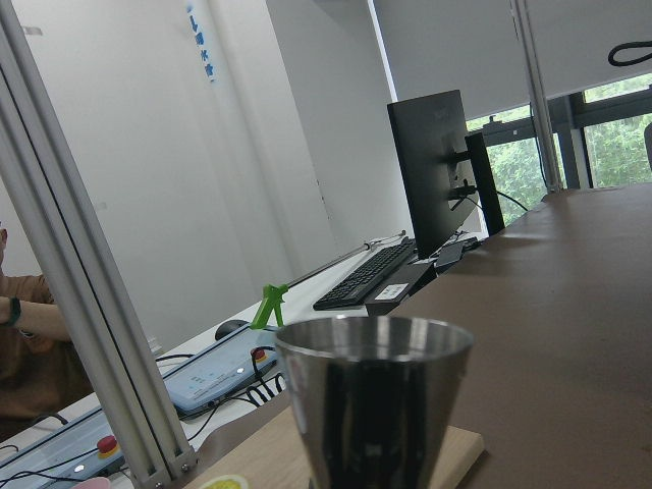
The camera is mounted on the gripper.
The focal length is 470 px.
Need depth of point [340, 158] from the camera. A rough figure will do. Reply in plain English.
Point [340, 158] sits 2.6 metres from the camera.
Could you estimate how far point [72, 285] is from the camera? A rough figure will do. Reply in plain English.
From where the picture was taken, point [72, 285] is about 0.5 metres away.
How far away from the viewer does point [3, 306] sit? A rough figure will do. Reply in plain English.
The distance from the camera to point [3, 306] is 1.1 metres.
Where along the depth axis is point [299, 122], counting from the camera? A rough figure will do. Reply in plain English.
The camera is separated from point [299, 122] by 2.4 metres.
What depth would a depth sensor at the camera report for point [284, 288]? A rough figure will do. Reply in plain English.
Point [284, 288] appears at a camera distance of 1.2 metres.
Point [258, 432] vs point [162, 286]: is the first one farther from the camera? (Y/N)
N.
Now find how far point [284, 288] is from point [72, 285]. A rough figure will do. Reply in plain English.
The estimated distance from point [284, 288] to point [72, 285] is 0.8 metres.
What is the direct line distance between point [340, 158] and point [258, 432]? A rough figure will do. Reply in plain English.
From point [340, 158] to point [258, 432] it is 2.1 metres.
